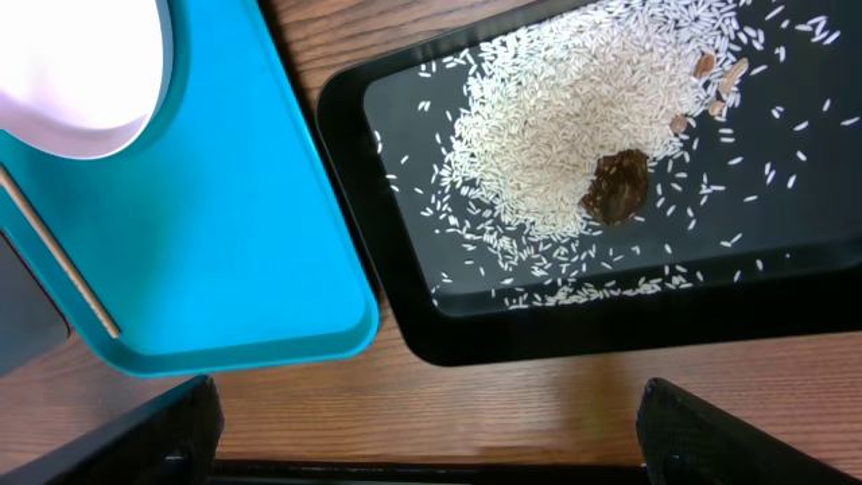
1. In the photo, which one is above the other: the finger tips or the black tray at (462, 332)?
The black tray at (462, 332) appears above the finger tips in the photo.
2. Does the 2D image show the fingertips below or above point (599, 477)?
In the 2D image, the fingertips are above point (599, 477).
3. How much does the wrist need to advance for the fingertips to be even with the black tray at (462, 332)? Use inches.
Around 7in forward.
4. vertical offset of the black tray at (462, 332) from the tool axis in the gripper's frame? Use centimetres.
Move 11cm down.
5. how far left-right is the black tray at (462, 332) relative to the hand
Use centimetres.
2cm to the right or so.
